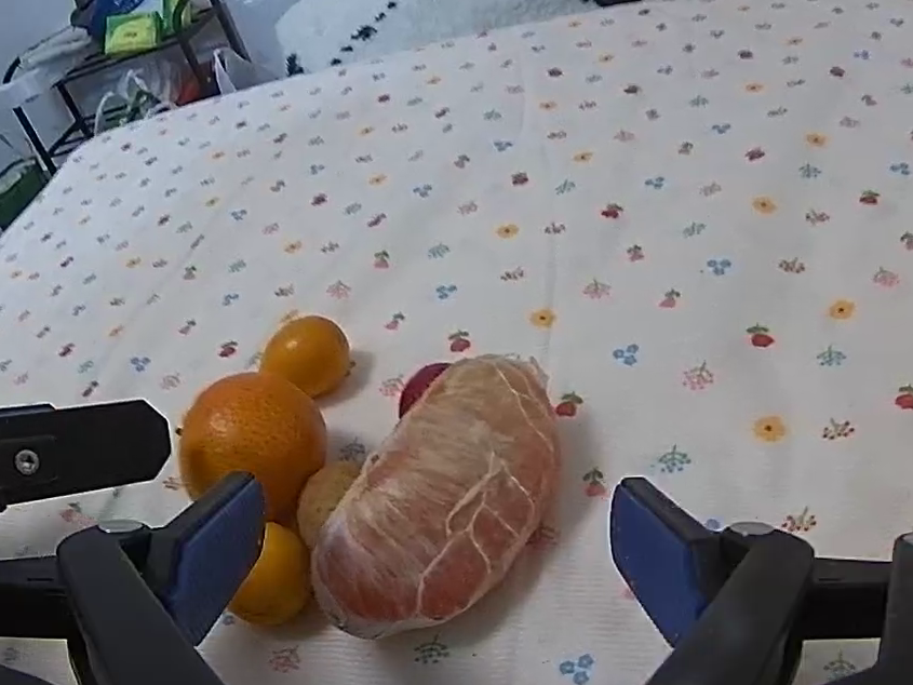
How wide is the peeled segment where the fingers would close on it in centimeters? -> 3.8 cm.
Report the depth value at the peeled segment. Report lengths in centimeters. -> 16.8 cm.
